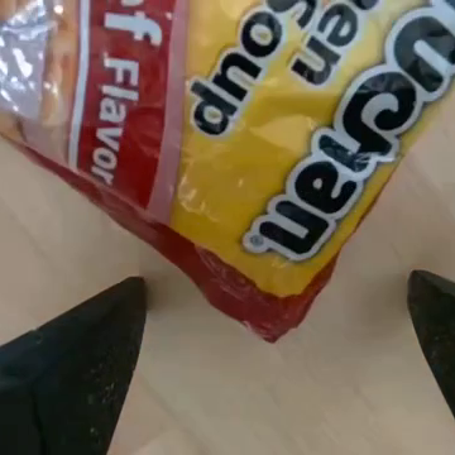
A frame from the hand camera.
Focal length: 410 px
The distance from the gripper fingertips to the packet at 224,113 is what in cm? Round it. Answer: About 5 centimetres.
